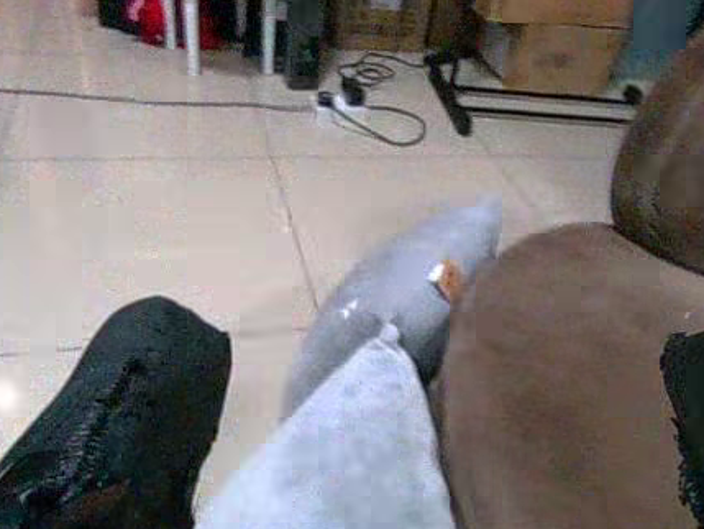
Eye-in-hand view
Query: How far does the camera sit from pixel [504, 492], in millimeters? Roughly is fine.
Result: 448 mm
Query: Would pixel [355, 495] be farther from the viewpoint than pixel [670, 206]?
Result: nope
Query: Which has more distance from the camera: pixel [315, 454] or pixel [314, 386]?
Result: pixel [314, 386]
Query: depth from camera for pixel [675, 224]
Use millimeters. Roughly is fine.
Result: 662 mm
